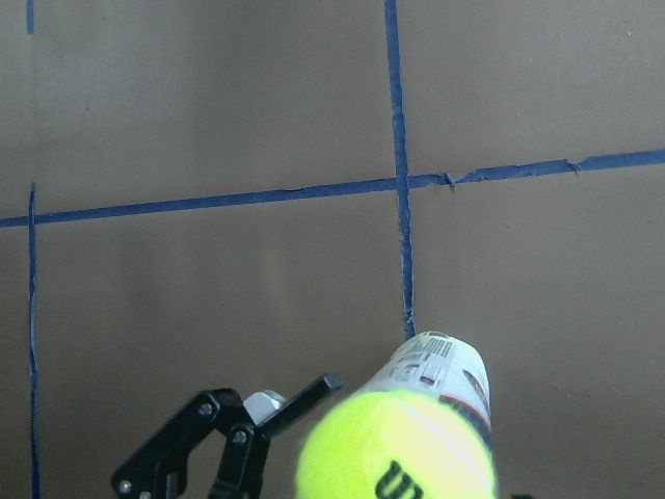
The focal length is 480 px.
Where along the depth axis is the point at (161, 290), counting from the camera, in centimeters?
It's about 46.3 centimeters away.
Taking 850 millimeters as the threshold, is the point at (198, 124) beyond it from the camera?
No
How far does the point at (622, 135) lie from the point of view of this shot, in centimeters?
I'd say 35.3 centimeters.
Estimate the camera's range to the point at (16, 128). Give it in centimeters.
It's 52.4 centimeters away.
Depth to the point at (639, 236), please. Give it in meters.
That's 0.347 meters.
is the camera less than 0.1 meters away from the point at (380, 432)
No
